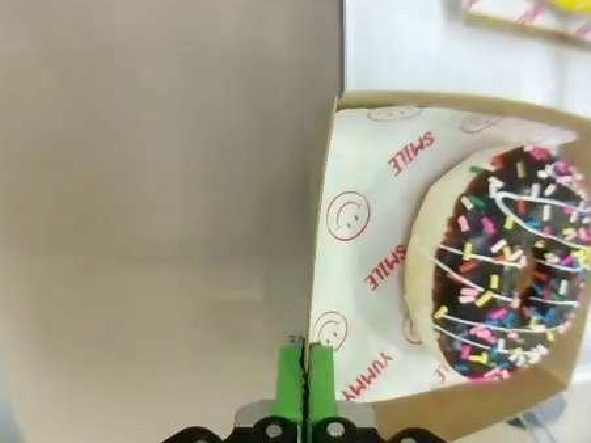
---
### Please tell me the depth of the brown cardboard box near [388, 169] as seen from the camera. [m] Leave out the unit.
0.164

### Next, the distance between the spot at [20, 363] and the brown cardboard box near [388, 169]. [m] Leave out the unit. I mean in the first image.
0.316

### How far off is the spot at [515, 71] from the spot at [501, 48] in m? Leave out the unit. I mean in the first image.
0.017

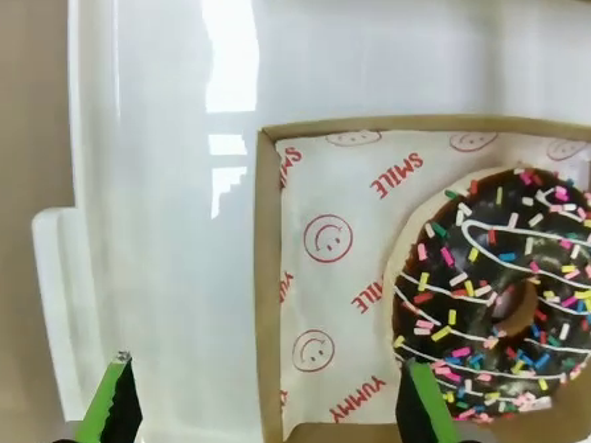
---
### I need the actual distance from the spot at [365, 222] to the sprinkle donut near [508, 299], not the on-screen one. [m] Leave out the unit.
0.058

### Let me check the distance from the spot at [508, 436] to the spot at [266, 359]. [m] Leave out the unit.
0.107

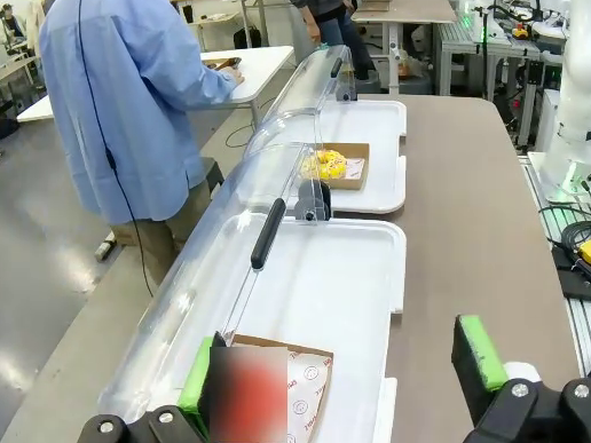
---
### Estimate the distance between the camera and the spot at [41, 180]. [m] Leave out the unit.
2.813

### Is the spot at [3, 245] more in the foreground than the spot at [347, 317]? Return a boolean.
False

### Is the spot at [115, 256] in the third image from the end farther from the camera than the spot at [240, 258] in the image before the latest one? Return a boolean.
True

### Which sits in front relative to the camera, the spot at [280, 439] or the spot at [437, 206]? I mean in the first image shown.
spot at [280, 439]

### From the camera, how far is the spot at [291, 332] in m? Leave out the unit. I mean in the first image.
0.321

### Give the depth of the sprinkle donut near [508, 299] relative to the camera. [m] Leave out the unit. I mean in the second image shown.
0.152

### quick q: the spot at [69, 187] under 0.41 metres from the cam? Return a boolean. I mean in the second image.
True

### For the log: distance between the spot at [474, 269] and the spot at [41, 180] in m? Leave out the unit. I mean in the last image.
3.187

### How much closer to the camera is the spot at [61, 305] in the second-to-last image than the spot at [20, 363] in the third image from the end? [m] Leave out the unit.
0.166

